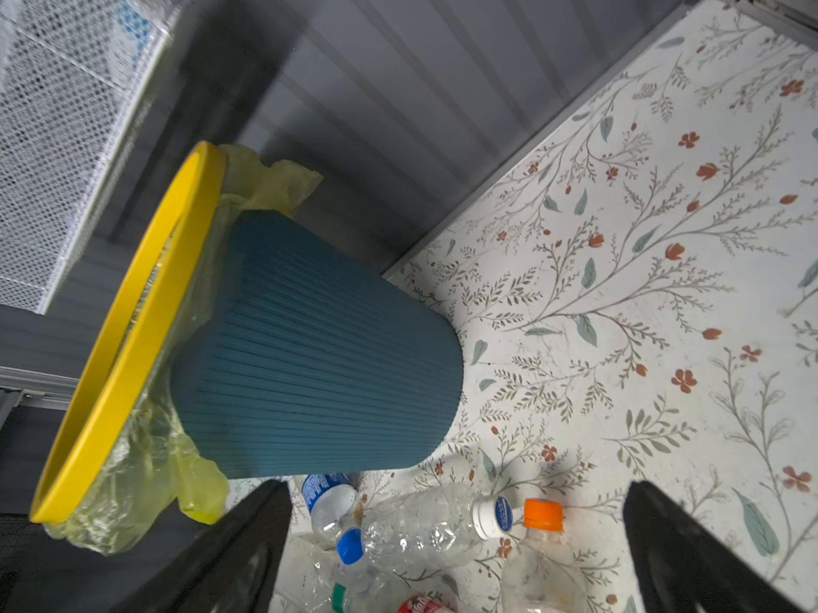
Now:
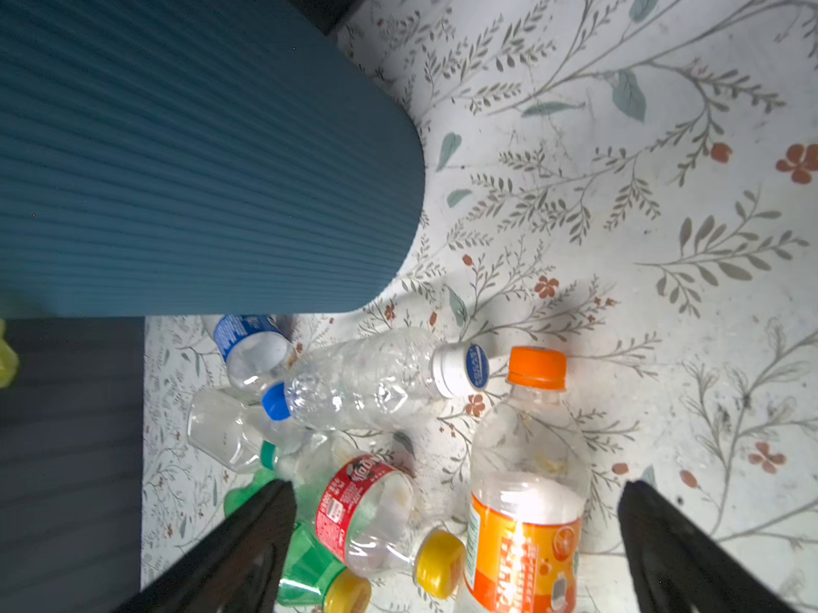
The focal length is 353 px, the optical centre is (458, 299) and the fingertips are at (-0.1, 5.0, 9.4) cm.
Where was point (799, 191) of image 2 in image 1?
[686, 397]
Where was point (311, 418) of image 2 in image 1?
[380, 559]
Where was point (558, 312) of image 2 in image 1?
[558, 472]
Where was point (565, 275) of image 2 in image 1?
[560, 444]
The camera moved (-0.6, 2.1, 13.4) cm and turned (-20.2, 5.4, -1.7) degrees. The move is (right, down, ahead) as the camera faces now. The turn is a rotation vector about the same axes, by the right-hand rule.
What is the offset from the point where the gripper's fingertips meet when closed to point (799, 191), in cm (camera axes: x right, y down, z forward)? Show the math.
Match in image 1: (686, 397)
Lens distortion: small
Corrected for the turn = (686, 397) rotated by (20.2, -5.4, 1.7) degrees = (634, 274)
Parallax in x = 634 − 799 = -165 px
Pixels from centre = 634 − 458 = 176 px
Depth = (focal length × move right − pixels from centre × move ahead) / parallax = (353 × (-0.6) − 176 × 13.4) / (-165) = (-211.8 − 2358.4) / (-165) = -2570.2 / (-165) = 15.6 cm
Right of the camera ≈ 15.2 cm
Down from the camera ≈ -4.5 cm
From the fingertips = (right, down, depth) − fingertips = (15.2, -4.5, 15.6) − (-0.1, 5.0, 9.4) = (15.3, -9.5, 6.2) cm
Between the fingers? no
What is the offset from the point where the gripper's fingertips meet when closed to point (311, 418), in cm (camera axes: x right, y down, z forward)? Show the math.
Match in image 1: (380, 559)
Lens distortion: small
Corrected for the turn = (380, 559) rotated by (20.2, -5.4, 1.7) degrees = (355, 403)
Parallax in x = 355 − 311 = 44 px
Pixels from centre = 355 − 458 = -103 px
Depth = (focal length × move right − pixels from centre × move ahead) / parallax = (353 × (-0.6) − (-103) × 13.4) / 44 = (-211.8 − (-1380.2)) / 44 = 1168.4 / 44 = 26.6 cm
Right of the camera ≈ -11.0 cm
Down from the camera ≈ 8.5 cm
From the fingertips = (right, down, depth) − fingertips = (-11.0, 8.5, 26.6) − (-0.1, 5.0, 9.4) = (-10.9, 3.5, 17.2) cm
Between the fingers? no
